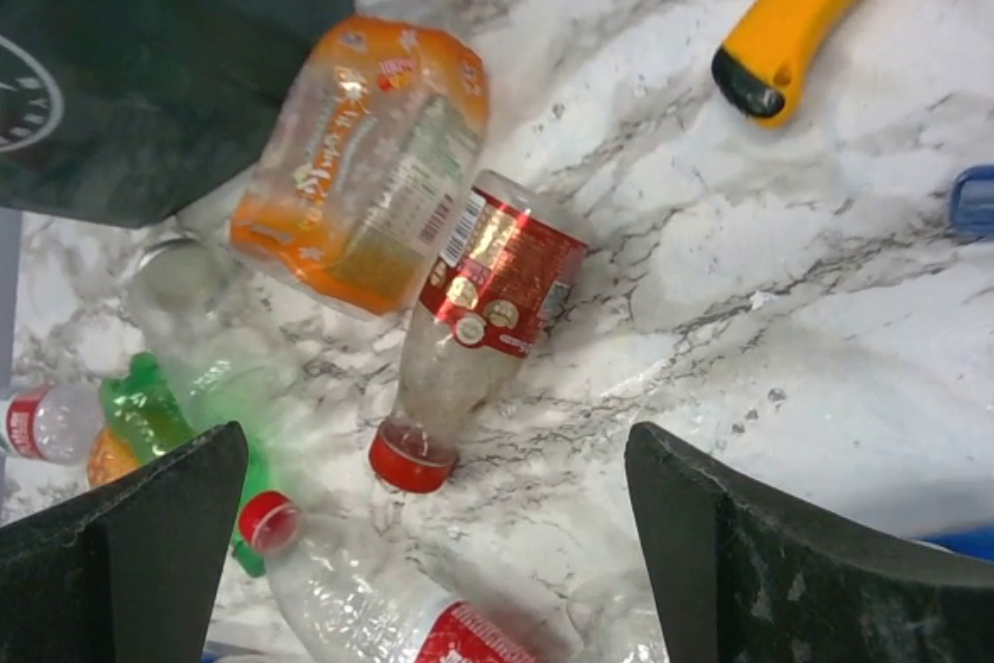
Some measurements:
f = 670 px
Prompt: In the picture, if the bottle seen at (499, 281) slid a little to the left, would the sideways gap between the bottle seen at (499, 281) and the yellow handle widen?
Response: yes

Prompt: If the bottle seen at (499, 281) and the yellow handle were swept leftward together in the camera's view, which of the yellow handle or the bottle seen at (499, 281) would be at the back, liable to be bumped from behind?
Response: the yellow handle

